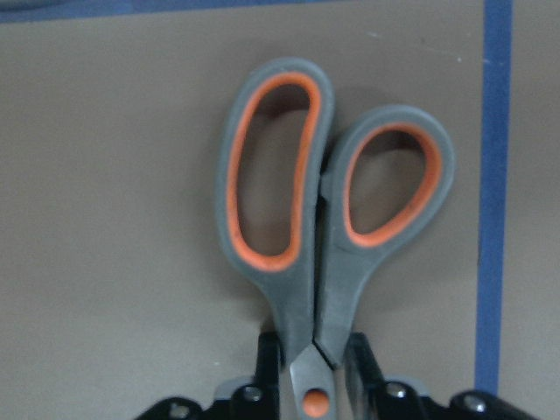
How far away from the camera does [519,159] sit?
145 millimetres

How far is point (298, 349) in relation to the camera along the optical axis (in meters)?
0.145

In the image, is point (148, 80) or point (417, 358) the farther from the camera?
point (417, 358)

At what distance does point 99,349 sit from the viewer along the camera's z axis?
149 mm

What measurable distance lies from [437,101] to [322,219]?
5.7 cm

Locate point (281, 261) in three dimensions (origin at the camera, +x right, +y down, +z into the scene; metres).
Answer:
(0.000, 0.017, 0.139)

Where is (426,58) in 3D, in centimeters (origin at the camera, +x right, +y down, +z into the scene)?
(4.9, -5.2, 13.7)

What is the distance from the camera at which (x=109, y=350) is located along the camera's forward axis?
14.9 cm

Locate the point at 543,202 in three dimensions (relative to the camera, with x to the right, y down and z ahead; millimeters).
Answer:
(97, -3, 149)

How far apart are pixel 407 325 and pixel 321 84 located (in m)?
0.095

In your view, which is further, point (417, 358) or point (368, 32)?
point (417, 358)

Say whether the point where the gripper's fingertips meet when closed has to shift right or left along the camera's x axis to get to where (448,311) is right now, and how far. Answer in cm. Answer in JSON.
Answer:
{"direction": "right", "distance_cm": 5.2}

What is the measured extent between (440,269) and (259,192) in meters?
0.074

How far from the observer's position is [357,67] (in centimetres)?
13.6

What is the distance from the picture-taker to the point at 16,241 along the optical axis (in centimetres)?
13.9

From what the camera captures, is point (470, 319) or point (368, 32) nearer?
point (368, 32)

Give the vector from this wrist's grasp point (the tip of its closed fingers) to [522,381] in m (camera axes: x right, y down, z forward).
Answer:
(0.085, 0.011, 0.003)

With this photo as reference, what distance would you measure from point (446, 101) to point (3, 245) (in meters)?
0.161

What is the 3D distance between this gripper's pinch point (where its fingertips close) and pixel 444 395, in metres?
0.056

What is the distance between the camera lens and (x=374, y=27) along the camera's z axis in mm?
134

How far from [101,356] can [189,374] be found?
33 millimetres

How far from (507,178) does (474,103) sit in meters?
0.030

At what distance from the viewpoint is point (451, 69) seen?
0.453 feet

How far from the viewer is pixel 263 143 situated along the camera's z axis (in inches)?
5.46
